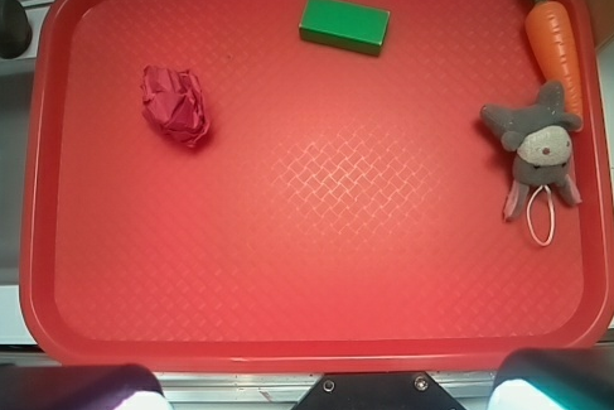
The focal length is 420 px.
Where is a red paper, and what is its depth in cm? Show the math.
Position in the image: (175, 106)
Edge pixels: (175, 70), (175, 141)
Span in the image = 141 − 70 = 71 px
Real span ≈ 5.1 cm
Depth = focal length × real span ÷ span in the image = 420 × 5.1 ÷ 71 = 30.2 cm
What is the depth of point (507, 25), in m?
0.317
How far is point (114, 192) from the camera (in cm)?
31.1
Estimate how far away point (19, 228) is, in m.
0.323
